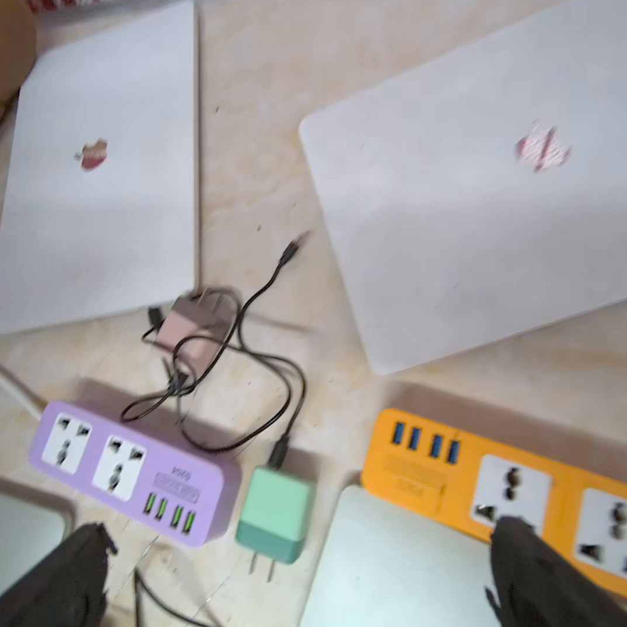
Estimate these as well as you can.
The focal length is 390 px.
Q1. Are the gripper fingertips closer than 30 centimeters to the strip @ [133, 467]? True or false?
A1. True.

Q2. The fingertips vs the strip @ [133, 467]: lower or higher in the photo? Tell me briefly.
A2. In the photo, the fingertips appear lower than the strip @ [133, 467].

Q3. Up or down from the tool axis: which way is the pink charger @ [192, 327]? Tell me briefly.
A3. Move down.

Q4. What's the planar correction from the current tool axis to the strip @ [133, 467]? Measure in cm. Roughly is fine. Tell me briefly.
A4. Move 11 centimeters left and 11 centimeters down.

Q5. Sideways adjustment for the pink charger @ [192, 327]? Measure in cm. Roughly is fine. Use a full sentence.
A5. The lateral shift required before the jaws line up with the pink charger @ [192, 327] is 8 centimeters left.

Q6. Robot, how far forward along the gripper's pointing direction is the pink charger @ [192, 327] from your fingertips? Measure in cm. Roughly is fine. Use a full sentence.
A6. The forward offset of the pink charger @ [192, 327] from the gripper's fingertips along the gripper's pointing direction is 20 centimeters.

